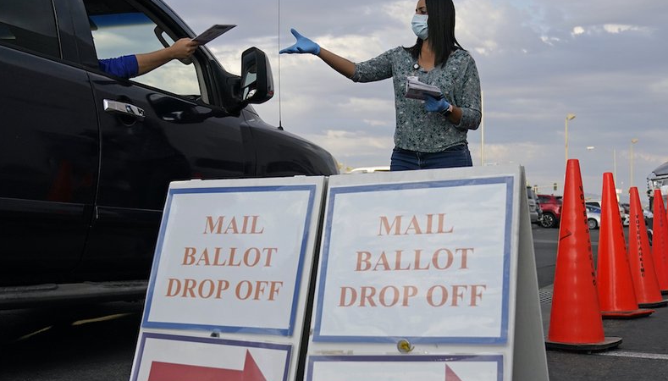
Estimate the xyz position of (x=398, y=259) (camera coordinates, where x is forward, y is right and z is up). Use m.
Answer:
(3.01, 0.24, -0.25)

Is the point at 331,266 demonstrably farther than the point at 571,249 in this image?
No

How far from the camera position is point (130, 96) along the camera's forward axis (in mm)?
4134

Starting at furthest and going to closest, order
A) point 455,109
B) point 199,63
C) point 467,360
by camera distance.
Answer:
point 199,63
point 455,109
point 467,360

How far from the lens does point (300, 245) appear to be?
317 centimetres

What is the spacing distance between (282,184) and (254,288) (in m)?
0.45

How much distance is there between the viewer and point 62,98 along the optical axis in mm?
3720

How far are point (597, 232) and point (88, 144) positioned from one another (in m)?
31.3

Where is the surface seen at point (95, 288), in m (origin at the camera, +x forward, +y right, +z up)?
(3.93, -1.14, -0.47)

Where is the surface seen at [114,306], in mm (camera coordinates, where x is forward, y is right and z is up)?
(6644, -1765, -931)

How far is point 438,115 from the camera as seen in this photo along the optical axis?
433cm

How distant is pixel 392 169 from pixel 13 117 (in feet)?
6.49

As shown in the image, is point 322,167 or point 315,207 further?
point 322,167

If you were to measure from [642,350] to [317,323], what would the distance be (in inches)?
95.9

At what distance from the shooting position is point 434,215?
3.04 m

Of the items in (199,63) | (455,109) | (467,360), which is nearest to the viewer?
(467,360)

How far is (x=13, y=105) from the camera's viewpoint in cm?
347

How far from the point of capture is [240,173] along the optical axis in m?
4.81

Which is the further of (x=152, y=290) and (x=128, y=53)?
(x=128, y=53)

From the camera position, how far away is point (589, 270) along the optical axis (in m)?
4.74

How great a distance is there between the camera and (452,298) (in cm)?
286

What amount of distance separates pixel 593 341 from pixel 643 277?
2.70 m

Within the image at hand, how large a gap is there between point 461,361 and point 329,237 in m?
0.72
